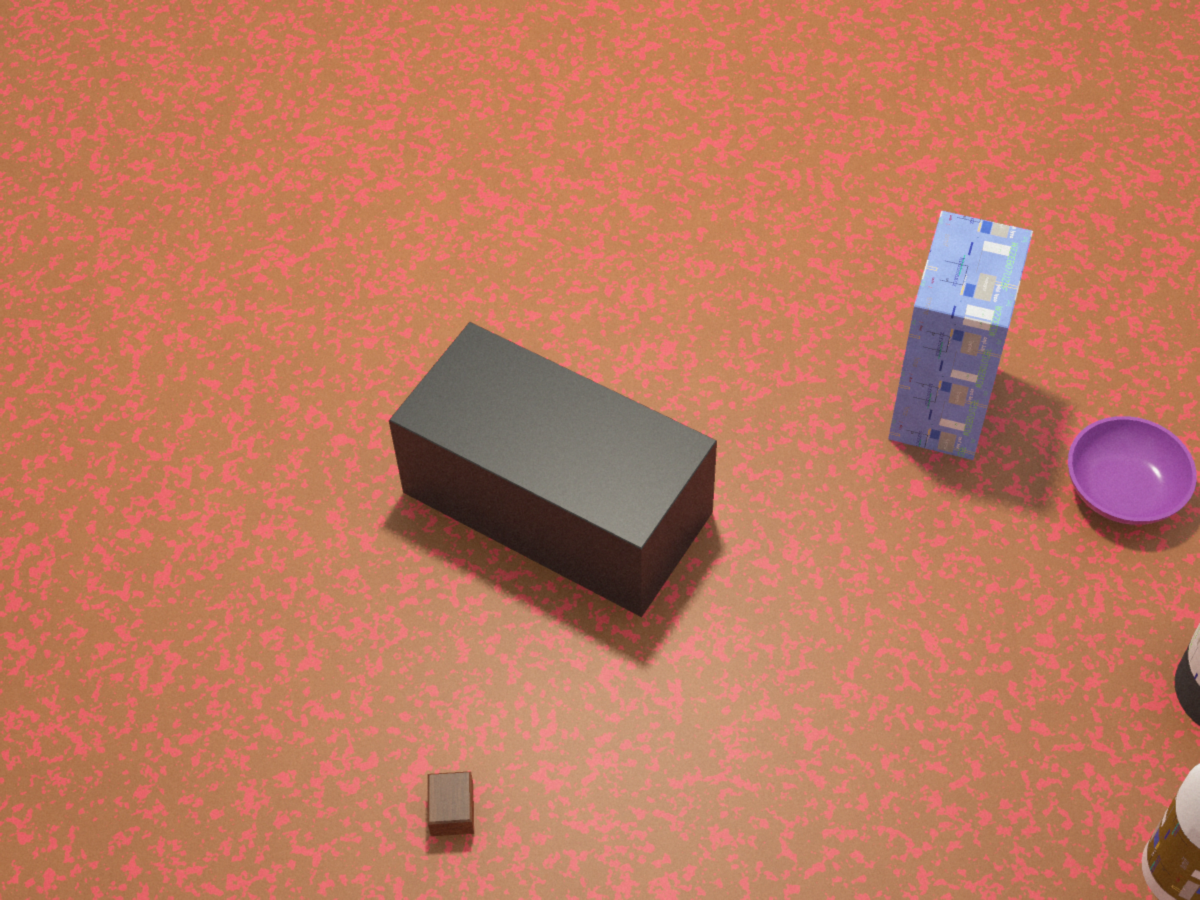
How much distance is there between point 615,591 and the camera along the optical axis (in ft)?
4.258

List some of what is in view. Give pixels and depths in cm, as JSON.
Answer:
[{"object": "bowl", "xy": [1131, 470], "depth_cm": 136.5}]

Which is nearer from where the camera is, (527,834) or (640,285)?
(527,834)

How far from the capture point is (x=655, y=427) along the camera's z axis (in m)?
1.284

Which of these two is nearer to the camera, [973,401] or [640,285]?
[973,401]

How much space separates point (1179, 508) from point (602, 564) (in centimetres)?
42.2

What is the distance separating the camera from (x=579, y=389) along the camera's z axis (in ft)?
4.277

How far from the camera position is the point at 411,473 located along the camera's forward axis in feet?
4.387

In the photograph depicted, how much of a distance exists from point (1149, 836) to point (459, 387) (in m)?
0.563

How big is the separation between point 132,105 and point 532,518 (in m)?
0.603

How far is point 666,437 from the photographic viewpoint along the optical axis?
1.279 m

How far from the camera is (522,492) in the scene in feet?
4.140

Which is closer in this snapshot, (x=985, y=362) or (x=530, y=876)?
(x=530, y=876)

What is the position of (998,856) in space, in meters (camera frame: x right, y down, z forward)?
(0.263, 0.268, 1.201)

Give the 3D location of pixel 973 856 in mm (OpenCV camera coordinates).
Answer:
(247, 268, 1201)

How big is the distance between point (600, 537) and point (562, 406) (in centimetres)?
10.6

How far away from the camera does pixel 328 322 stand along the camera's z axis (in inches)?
57.69

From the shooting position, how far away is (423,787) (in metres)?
1.236
